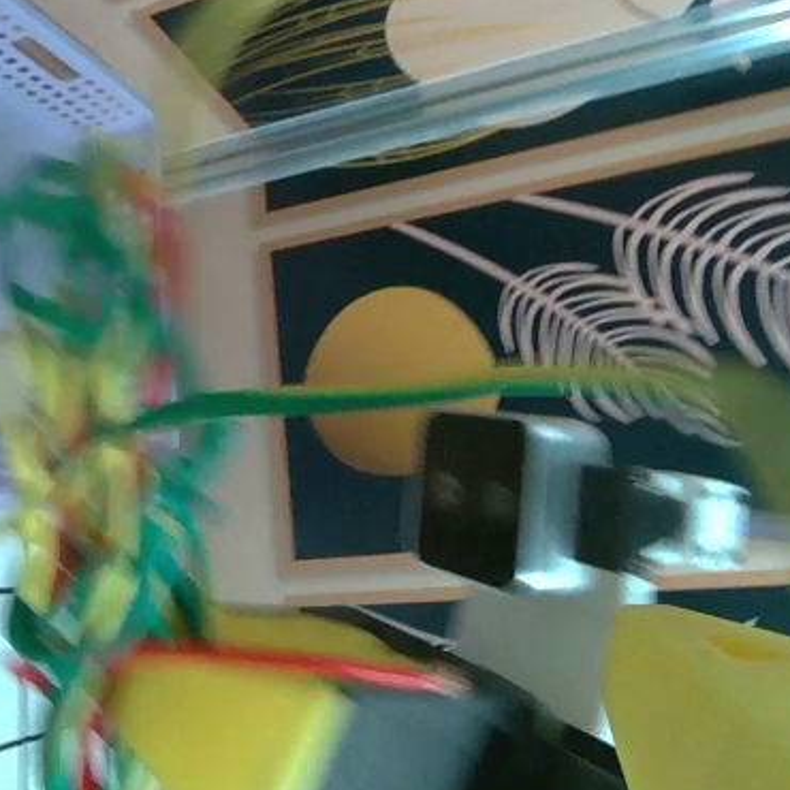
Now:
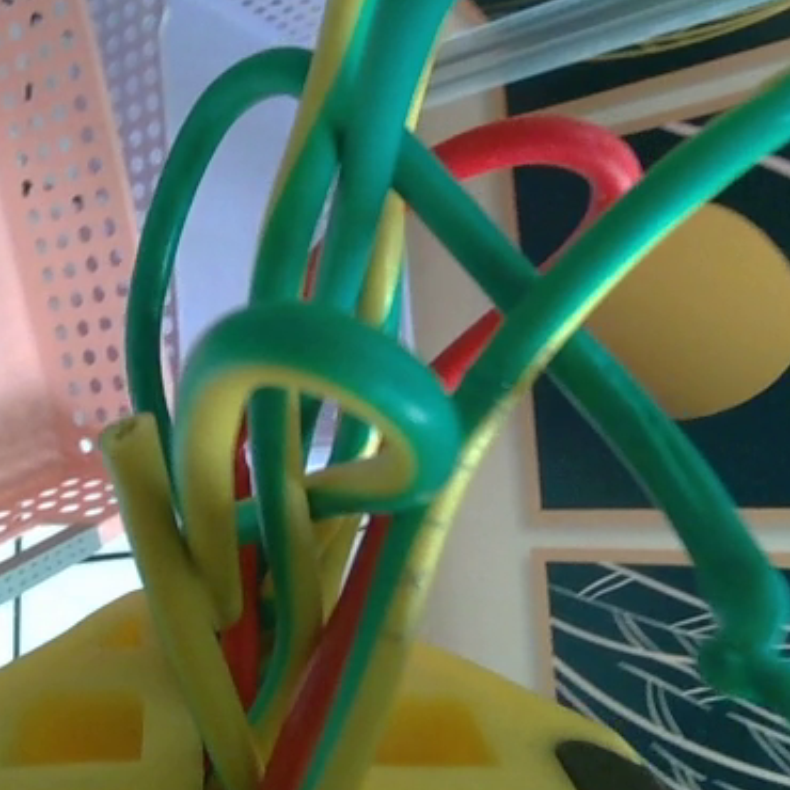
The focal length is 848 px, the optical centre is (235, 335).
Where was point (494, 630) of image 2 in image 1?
hidden
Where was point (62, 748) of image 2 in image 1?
on the gripper
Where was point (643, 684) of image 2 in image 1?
hidden
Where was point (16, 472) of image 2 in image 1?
out of view
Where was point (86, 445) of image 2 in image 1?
out of view
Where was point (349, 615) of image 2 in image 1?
on the gripper
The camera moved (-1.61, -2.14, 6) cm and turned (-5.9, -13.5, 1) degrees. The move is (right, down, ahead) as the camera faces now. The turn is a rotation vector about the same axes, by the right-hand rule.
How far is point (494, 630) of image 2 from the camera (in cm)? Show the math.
Match in image 1: hidden, so can't triangulate
Estimated depth ≈ 71.9 cm
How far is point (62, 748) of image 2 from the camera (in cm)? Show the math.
Match in image 1: it moves with the camera, so can't triangulate
Estimated depth ≈ 7.2 cm
